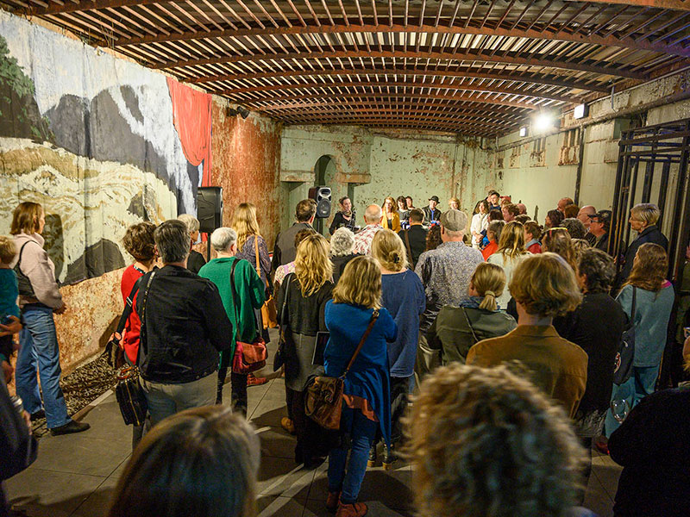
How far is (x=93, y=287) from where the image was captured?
5.24 metres

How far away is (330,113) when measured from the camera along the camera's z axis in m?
11.4

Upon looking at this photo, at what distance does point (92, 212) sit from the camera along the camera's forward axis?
200 inches

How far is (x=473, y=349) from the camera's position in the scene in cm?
200

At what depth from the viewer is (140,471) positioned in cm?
83

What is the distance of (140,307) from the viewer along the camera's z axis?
2.48m

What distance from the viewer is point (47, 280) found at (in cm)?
334

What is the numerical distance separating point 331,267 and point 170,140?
191 inches

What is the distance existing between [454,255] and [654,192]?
413 cm

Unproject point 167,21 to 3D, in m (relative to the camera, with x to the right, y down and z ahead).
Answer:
(-1.86, -2.48, 4.88)

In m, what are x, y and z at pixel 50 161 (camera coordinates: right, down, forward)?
(-2.77, -0.91, 4.38)

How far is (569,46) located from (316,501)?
5.42 metres

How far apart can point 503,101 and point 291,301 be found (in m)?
7.03

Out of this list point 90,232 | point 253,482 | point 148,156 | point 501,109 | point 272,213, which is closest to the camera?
point 253,482

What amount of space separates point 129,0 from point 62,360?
3459 mm

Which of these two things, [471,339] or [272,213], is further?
[272,213]

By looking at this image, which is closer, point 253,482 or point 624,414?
point 253,482

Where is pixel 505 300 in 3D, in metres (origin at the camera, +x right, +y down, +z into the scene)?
(1.39, 0.36, 4.02)

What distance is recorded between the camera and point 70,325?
4.85m

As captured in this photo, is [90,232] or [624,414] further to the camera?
[90,232]

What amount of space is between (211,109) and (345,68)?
3048mm

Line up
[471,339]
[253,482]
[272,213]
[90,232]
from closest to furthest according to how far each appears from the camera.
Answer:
[253,482] < [471,339] < [90,232] < [272,213]

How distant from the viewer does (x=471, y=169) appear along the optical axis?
1546 centimetres
